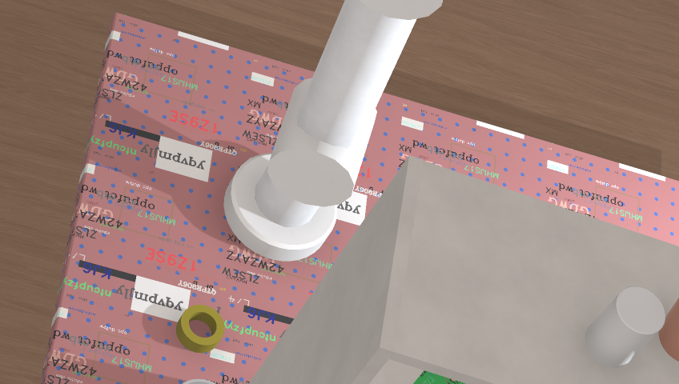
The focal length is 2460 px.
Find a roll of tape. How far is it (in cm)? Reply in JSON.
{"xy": [193, 338], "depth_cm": 269.7}
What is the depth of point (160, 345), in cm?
270.1
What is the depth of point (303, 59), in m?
4.12
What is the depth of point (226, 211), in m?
2.81
